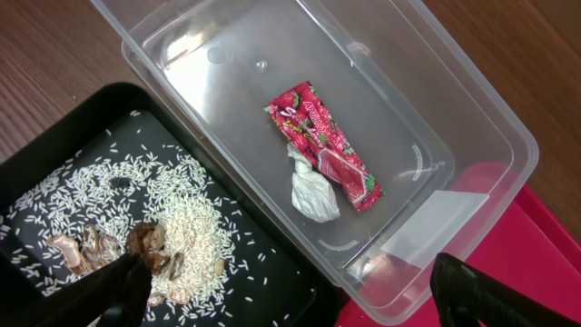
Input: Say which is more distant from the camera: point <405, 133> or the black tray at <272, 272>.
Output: point <405, 133>
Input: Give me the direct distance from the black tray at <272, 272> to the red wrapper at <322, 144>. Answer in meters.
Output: 0.128 metres
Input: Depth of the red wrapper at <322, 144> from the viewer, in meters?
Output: 0.277 metres
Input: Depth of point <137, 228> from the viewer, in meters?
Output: 0.242 metres
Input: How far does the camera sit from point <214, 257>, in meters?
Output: 0.266 metres
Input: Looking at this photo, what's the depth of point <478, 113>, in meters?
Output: 0.242 metres
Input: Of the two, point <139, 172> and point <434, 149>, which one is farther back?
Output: point <434, 149>
